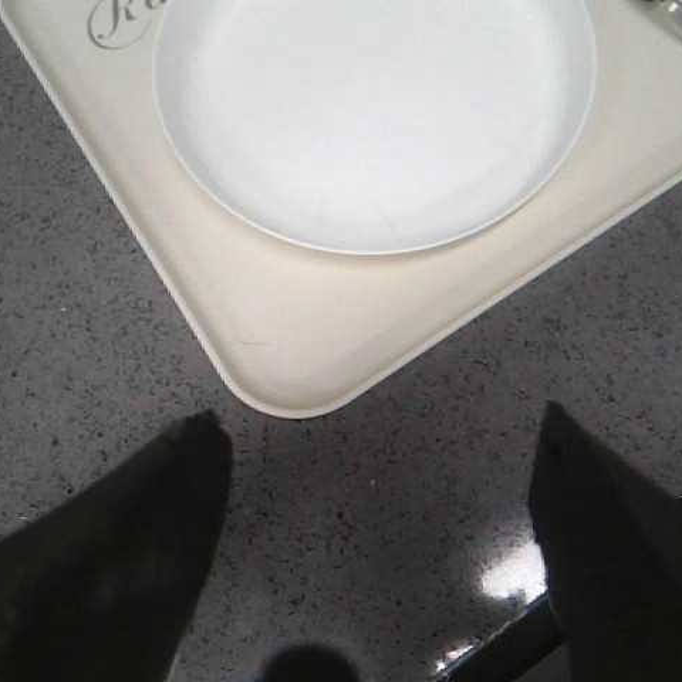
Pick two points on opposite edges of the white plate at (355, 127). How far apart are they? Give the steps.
Physical span ≈ 17.3 cm
Opposite edges: (164, 127), (581, 127)
Apparent span = 581 − 164 = 417 px
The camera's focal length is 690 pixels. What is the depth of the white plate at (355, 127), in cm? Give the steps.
Depth = focal length × physical span ÷ apparent span = 690 × 17.3 ÷ 417 = 28.6 cm
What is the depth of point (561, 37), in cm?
31.1
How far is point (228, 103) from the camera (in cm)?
31.2
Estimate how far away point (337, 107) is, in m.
0.31
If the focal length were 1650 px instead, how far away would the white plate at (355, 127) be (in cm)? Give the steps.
Depth = focal length × physical span ÷ apparent span = 1650 × 17.3 ÷ 417 = 68.5 cm
